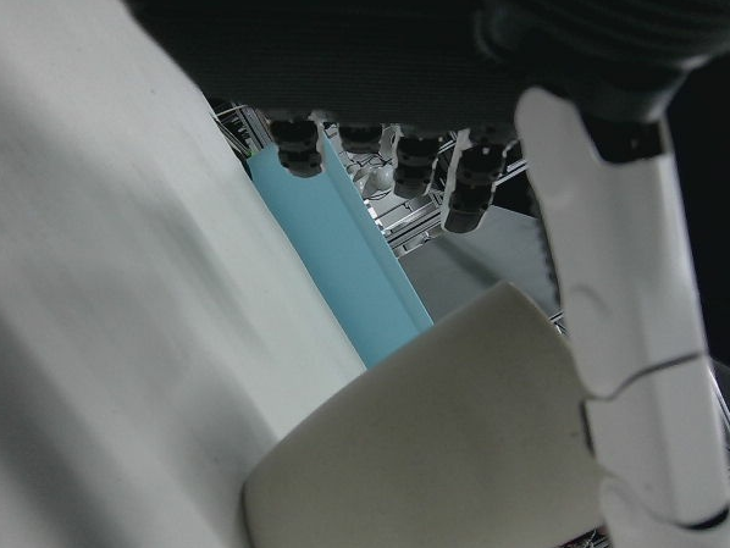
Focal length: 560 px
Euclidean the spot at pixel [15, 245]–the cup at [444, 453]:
0.123 meters
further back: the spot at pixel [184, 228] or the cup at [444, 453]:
the spot at pixel [184, 228]
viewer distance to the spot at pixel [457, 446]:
0.152 meters
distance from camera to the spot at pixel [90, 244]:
0.177 meters
